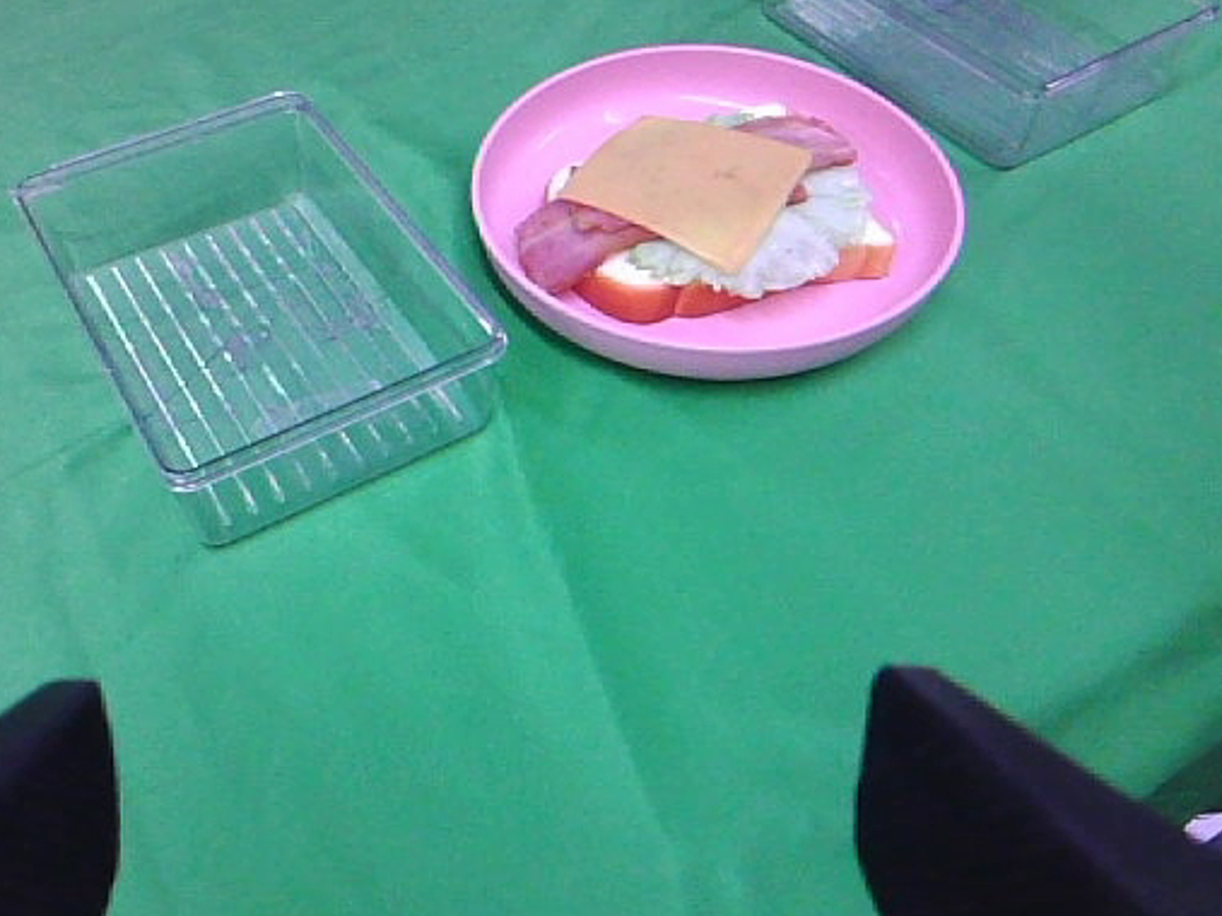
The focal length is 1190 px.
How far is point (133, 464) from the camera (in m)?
0.46
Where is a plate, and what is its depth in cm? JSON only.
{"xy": [801, 329], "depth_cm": 49.8}
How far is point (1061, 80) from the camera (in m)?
0.54
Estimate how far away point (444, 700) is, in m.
0.40
